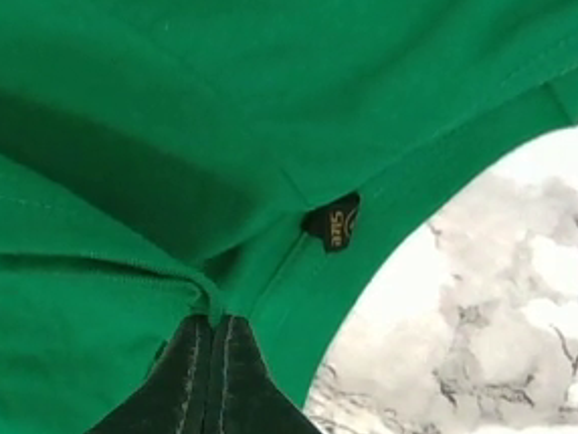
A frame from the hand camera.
1. Checking: how far is the spot at pixel (275, 340) from my camera right now? Measure in inches.
9.3 in
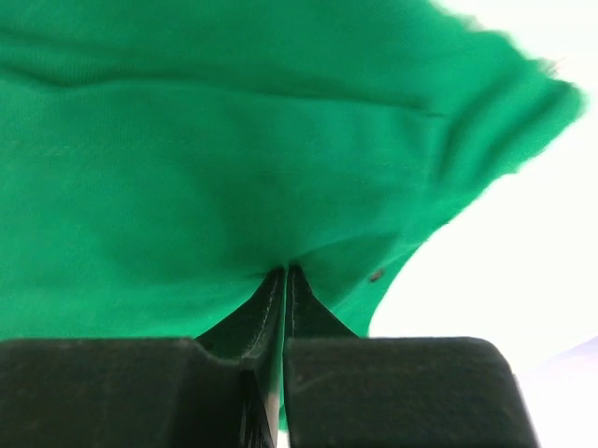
2. Checking: how far is the spot at pixel (310, 119) from my camera right now? Measure in inches.
4.6 in
